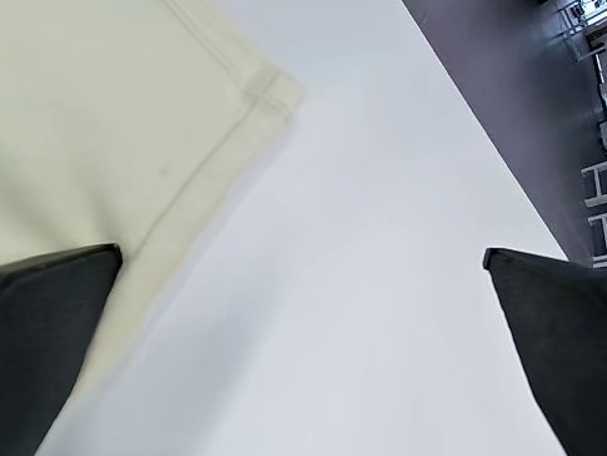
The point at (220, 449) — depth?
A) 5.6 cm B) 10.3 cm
B
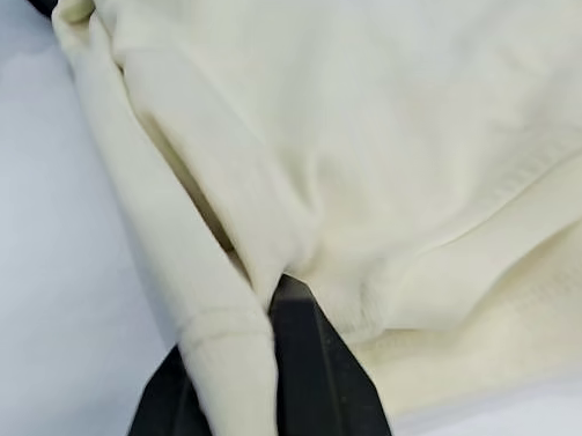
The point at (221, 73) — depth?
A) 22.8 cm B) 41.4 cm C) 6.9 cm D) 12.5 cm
D
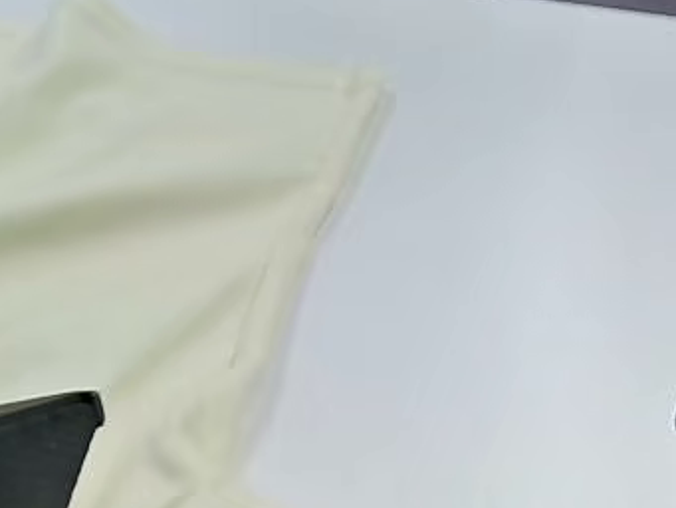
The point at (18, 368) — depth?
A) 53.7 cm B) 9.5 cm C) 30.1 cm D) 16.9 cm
D
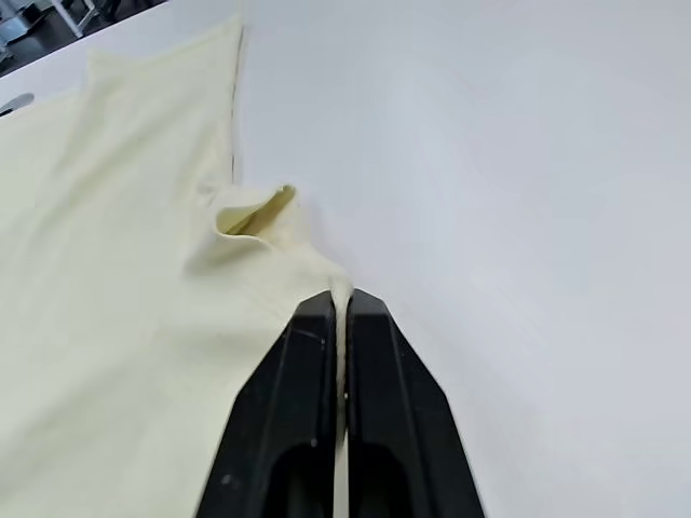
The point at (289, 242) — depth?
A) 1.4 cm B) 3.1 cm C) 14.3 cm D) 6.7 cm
C
